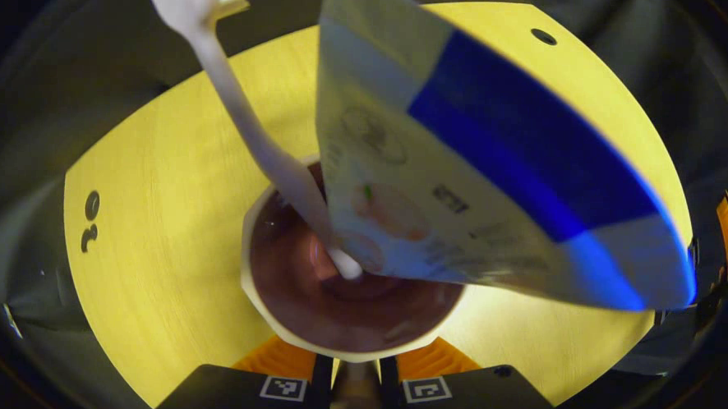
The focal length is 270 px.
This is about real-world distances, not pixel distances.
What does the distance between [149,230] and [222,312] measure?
0.152 metres

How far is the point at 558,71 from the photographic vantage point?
27.9 cm

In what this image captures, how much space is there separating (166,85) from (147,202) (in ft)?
0.685

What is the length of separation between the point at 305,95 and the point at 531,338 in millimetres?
401

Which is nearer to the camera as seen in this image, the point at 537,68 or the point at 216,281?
the point at 216,281

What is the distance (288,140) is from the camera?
267mm

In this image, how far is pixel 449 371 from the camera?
7.0 centimetres

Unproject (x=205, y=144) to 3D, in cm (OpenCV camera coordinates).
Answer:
(-19.4, -8.1, 27.1)

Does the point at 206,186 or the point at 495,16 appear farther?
the point at 495,16

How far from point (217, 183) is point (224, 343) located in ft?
0.659

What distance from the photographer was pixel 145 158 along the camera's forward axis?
27.3cm

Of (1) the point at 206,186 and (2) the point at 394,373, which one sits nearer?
(2) the point at 394,373

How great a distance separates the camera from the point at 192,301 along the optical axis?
8.92 inches

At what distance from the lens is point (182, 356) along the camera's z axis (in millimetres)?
208

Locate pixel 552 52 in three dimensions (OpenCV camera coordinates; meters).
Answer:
(0.328, -0.290, 0.290)

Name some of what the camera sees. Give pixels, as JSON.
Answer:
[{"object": "white toothbrush", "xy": [228, 83]}, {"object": "paper cup", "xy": [319, 305]}]

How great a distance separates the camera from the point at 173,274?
0.769 ft

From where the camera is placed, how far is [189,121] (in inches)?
11.09
